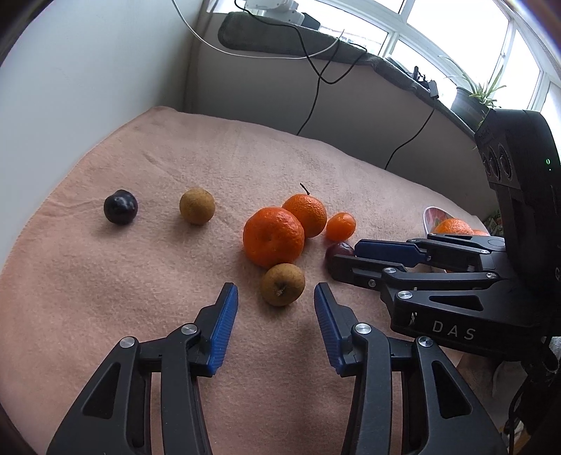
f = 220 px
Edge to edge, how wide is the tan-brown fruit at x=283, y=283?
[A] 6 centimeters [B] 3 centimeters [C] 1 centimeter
[B]
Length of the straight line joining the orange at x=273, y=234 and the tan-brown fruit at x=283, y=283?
3 centimeters
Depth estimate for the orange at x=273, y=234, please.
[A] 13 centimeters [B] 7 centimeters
[A]
